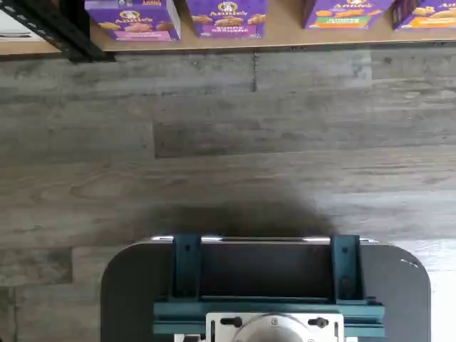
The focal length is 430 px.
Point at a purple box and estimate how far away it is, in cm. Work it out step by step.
Position in the image: (239, 19)
Opposite edges: (192, 19), (265, 19)
Span in pixels = 265 − 192 = 73 px
True span ≈ 13.6 cm
Distance from the camera = focal length × true span / span in pixels = 430 × 13.6 / 73 = 80.1 cm
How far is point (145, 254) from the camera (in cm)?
65.7
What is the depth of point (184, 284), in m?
0.62
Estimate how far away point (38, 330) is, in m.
0.99
